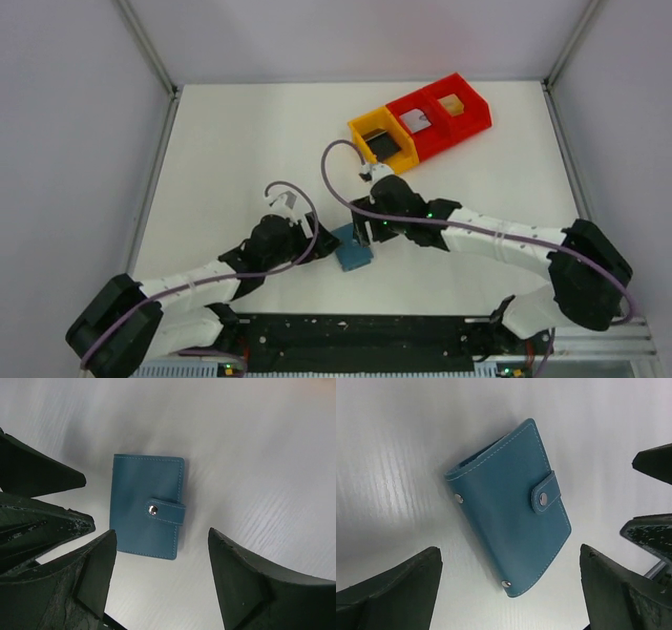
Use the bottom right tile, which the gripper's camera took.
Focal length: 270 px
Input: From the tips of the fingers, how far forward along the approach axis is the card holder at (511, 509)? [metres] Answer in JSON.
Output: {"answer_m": 0.040}
